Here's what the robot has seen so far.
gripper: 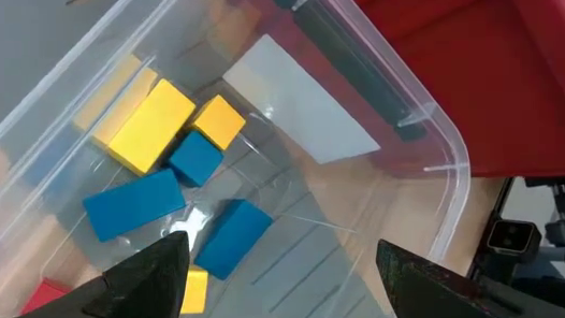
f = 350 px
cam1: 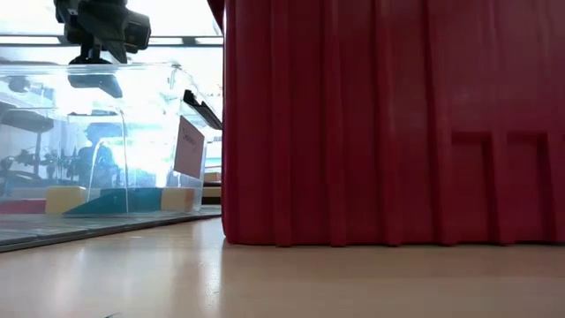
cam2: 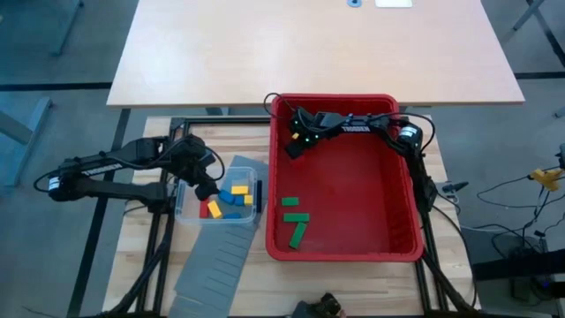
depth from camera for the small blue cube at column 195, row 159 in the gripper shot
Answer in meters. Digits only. 0.258
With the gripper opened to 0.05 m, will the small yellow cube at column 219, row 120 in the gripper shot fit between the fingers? yes
